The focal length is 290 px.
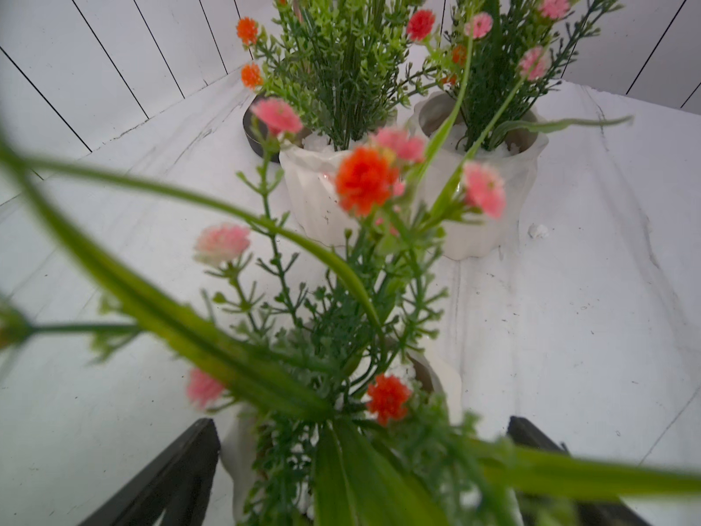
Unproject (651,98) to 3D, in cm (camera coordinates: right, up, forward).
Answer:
(38.2, 19.6, 36.7)

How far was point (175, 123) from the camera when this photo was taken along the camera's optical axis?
344mm

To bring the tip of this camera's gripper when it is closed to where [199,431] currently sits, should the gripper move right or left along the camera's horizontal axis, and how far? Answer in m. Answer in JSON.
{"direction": "left", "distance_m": 0.046}

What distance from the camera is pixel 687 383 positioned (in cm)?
16.5

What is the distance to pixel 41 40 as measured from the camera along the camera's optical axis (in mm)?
301

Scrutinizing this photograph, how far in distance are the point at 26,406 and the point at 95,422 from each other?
0.050m

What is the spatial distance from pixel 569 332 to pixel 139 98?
512 mm

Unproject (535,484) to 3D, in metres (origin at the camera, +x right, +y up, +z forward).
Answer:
(0.040, -0.045, 0.063)

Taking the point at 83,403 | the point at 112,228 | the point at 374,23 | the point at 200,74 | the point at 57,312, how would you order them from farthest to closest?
the point at 200,74 > the point at 112,228 > the point at 57,312 > the point at 83,403 > the point at 374,23

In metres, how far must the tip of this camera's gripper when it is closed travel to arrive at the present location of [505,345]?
0.131

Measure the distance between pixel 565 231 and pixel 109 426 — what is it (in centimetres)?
33.2

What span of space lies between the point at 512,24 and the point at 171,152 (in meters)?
0.318

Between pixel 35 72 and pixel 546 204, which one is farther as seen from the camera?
pixel 35 72

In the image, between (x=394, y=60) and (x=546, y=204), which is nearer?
(x=394, y=60)

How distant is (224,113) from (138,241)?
0.180 metres

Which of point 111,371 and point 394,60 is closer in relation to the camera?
point 394,60

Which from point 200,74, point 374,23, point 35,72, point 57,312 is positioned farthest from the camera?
point 200,74

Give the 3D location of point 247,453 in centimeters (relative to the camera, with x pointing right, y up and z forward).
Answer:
(-3.0, -5.2, 8.6)

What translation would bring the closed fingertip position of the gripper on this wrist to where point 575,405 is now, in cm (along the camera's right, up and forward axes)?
(12.5, -2.4, 6.8)

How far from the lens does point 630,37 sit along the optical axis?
348 mm

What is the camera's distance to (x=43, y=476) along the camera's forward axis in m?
0.163

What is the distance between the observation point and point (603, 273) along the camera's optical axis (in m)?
0.206

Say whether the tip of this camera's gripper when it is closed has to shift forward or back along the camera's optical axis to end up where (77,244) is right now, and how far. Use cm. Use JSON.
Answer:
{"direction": "back", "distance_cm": 4.3}

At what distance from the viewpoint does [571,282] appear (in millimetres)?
204

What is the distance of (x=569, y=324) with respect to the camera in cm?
18.8

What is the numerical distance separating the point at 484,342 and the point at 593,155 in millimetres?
216

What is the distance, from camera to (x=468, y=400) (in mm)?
169
